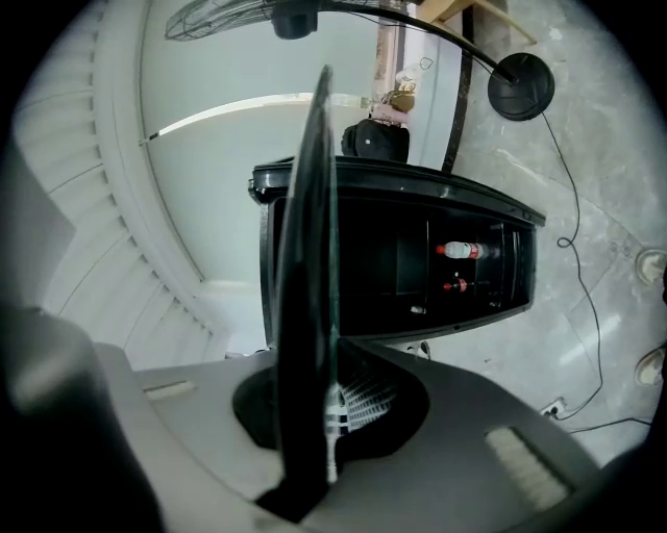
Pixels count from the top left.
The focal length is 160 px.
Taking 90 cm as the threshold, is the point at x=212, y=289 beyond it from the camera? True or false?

true

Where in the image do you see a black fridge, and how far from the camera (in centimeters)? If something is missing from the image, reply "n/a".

x=417, y=260, 63 cm

